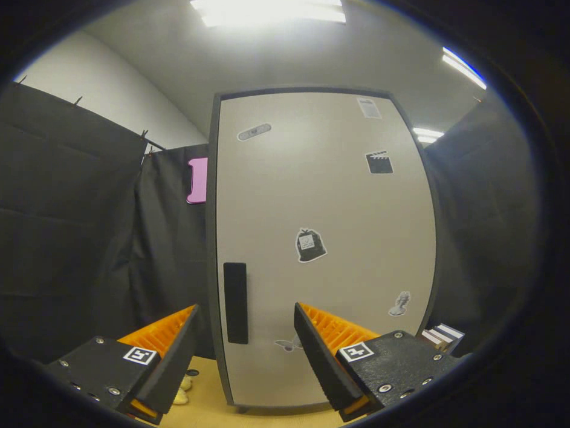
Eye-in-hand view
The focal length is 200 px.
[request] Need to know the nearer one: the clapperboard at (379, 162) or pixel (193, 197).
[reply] The clapperboard at (379, 162).
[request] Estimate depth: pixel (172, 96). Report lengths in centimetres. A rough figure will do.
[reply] ~177 cm.
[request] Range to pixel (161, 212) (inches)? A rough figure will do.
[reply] ~40 in.
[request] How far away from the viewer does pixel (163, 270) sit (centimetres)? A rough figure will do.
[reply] ~87 cm.
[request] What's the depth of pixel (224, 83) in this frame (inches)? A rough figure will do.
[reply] ~70 in.
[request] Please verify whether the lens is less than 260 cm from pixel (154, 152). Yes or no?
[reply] Yes.
